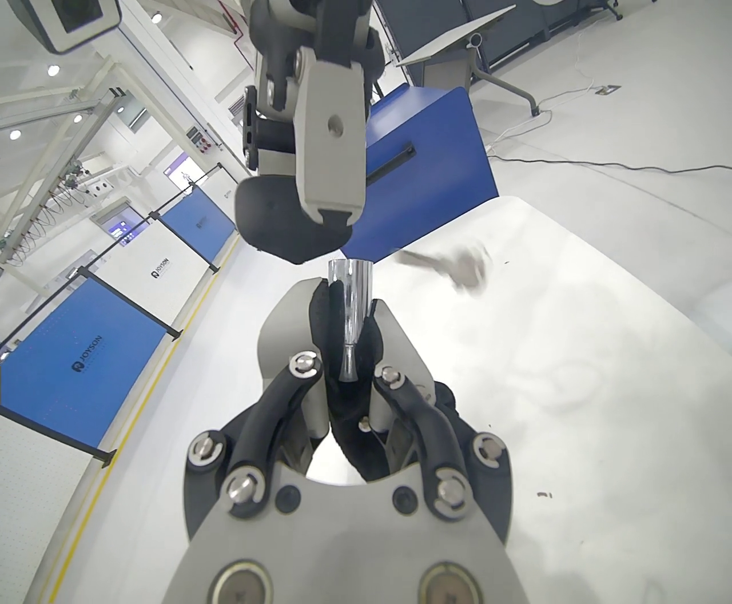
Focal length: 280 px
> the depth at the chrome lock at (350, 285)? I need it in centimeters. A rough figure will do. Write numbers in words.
eleven centimetres
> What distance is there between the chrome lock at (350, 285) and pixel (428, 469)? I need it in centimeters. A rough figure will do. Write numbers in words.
seven centimetres
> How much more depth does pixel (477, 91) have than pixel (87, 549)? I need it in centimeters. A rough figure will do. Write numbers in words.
one hundred fifty-three centimetres
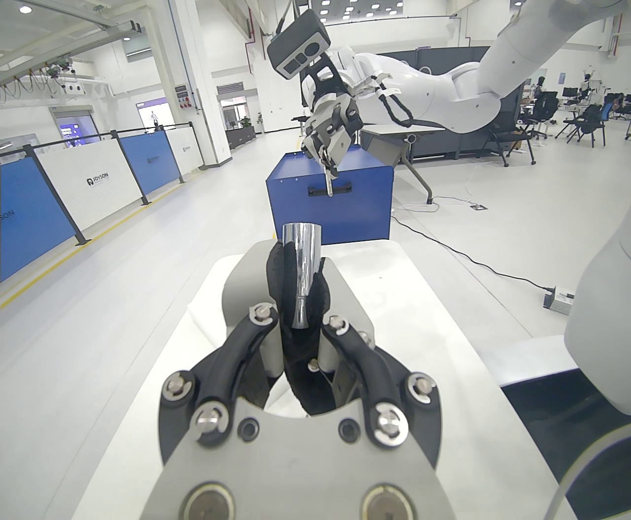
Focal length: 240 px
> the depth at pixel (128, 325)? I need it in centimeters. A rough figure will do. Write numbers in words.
one hundred forty-eight centimetres
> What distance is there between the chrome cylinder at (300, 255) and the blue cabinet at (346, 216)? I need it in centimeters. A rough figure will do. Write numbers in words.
seventy-two centimetres
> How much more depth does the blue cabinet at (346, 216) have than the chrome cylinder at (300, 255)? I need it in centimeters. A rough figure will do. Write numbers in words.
sixty-nine centimetres
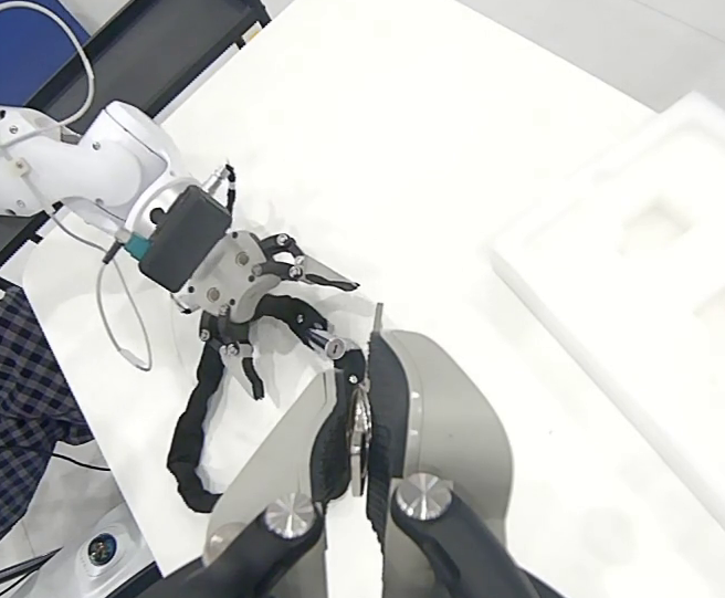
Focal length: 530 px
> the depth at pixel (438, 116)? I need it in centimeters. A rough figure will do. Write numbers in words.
fifty-six centimetres
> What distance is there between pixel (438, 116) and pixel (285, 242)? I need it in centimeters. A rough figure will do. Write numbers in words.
twenty-two centimetres
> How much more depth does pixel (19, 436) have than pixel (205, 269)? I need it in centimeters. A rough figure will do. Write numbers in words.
twenty-seven centimetres
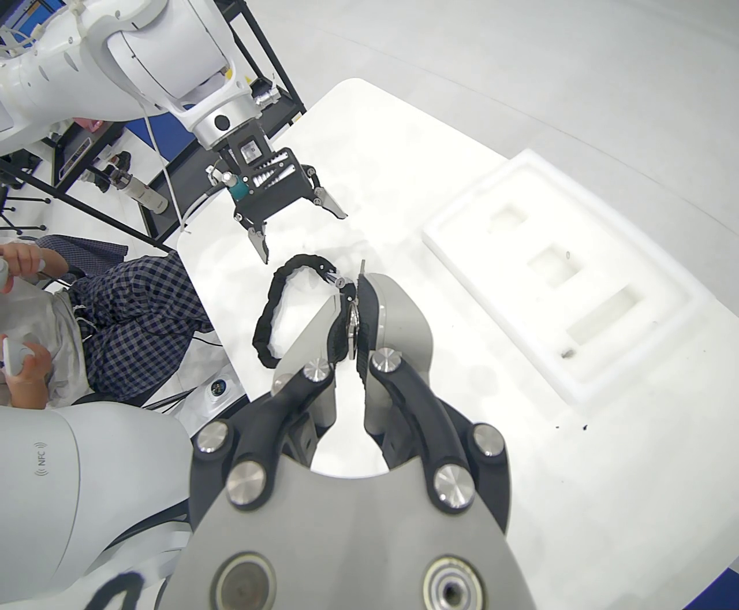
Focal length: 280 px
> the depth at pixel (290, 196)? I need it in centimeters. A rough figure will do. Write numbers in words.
twenty-five centimetres
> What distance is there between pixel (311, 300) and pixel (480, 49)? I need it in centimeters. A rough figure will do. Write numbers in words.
one hundred seventy-four centimetres
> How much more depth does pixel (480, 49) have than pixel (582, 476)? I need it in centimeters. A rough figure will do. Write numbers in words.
one hundred six centimetres
